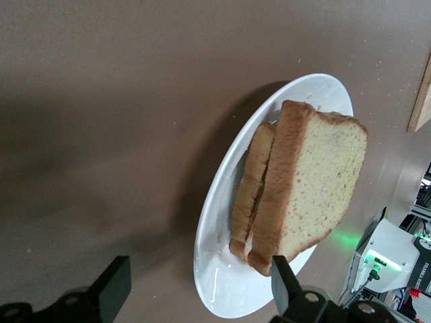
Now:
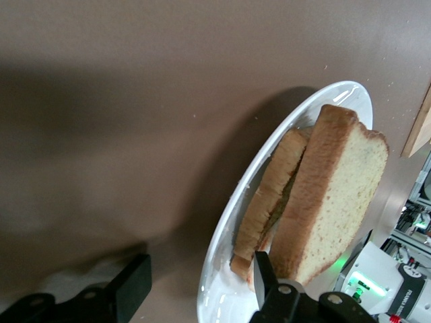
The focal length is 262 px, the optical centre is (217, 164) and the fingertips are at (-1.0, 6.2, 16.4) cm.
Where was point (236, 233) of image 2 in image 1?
[230, 219]
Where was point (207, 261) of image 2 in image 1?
[196, 246]
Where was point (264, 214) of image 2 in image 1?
[250, 201]
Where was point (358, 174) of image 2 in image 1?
[332, 157]
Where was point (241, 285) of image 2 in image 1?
[242, 266]
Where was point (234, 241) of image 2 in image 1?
[230, 227]
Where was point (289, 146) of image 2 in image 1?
[261, 139]
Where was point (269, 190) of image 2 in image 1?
[251, 178]
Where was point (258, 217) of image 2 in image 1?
[245, 203]
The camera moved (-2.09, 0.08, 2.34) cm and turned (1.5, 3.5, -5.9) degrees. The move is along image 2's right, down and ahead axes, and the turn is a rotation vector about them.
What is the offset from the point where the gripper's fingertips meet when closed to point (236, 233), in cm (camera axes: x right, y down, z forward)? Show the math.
Same point in image 1: (230, 219)
Lens distortion: small
Without the rotation = (230, 219) rotated by (-1.5, -3.5, 5.9) degrees = (208, 226)
Parallax in x = 208 - 236 = -28 px
Pixels from centre = 208 - 217 = -9 px
Depth = (focal length * move right - pixels from centre * move ahead) / parallax = (262 * (-2.09) - (-9) * 2.34) / (-28) = (-547.58 - (-21.06)) / (-28) = -526.52 / (-28) = 18.8 cm
Right of the camera = (x - centre x) * depth / focal length = (236 - 217) * 18.8 / 262 = 1.4 cm
Down from the camera = (y - centre y) * depth / focal length = (233 - 164) * 18.8 / 262 = 5.0 cm
From the fingertips = (right, down, depth) - fingertips = (1.4, 5.0, 18.8) - (-1.0, 6.2, 16.4) = (2.4, -1.2, 2.4) cm
Between the fingers? no
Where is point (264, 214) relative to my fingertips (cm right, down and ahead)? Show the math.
Same point in image 1: (250, 201)
Lens distortion: small
Without the rotation = (250, 201) rotated by (-1.5, -3.5, 5.9) degrees = (230, 210)
Parallax in x = 230 - 264 = -34 px
Pixels from centre = 230 - 217 = 13 px
Depth = (focal length * move right - pixels from centre * move ahead) / parallax = (262 * (-2.09) - 13 * 2.34) / (-34) = (-547.58 - 30.42) / (-34) = -578 / (-34) = 17.0 cm
Right of the camera = (x - centre x) * depth / focal length = (264 - 217) * 17.0 / 262 = 3.0 cm
Down from the camera = (y - centre y) * depth / focal length = (214 - 164) * 17.0 / 262 = 3.2 cm
From the fingertips = (right, down, depth) - fingertips = (3.0, 3.2, 17.0) - (-1.0, 6.2, 16.4) = (4.0, -3.0, 0.6) cm
Between the fingers? no
